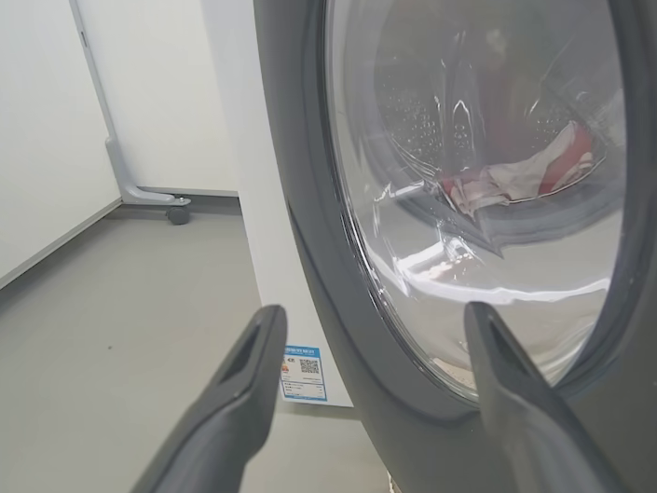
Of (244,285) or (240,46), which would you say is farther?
(244,285)

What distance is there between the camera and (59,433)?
2.203 ft

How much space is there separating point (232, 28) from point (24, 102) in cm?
73.6

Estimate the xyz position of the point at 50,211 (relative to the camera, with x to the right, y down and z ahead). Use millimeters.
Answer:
(-600, -76, 1023)

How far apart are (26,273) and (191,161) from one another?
1.446 ft

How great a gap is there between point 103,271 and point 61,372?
12.16 inches

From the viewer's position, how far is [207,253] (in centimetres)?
107.8

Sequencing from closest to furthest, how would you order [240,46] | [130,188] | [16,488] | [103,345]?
[240,46] → [16,488] → [103,345] → [130,188]

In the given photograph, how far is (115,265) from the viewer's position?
106.3 cm

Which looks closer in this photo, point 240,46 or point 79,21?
point 240,46

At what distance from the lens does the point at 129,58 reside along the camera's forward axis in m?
0.999

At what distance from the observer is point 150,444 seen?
63.8cm

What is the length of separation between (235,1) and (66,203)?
2.788 ft

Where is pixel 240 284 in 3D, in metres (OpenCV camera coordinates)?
(-0.178, 0.081, 0.957)

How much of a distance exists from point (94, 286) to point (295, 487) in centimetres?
66.0

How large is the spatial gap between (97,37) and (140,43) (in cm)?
10.3

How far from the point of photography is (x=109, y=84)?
105.0 cm

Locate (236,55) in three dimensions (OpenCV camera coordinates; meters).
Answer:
(-0.081, -0.168, 0.405)

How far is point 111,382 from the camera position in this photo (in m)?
0.750

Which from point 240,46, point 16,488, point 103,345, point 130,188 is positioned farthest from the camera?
point 130,188

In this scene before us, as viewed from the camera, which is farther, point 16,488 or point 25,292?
point 25,292

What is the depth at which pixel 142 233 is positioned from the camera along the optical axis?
1.194 meters

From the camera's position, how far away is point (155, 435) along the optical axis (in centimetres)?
65.1
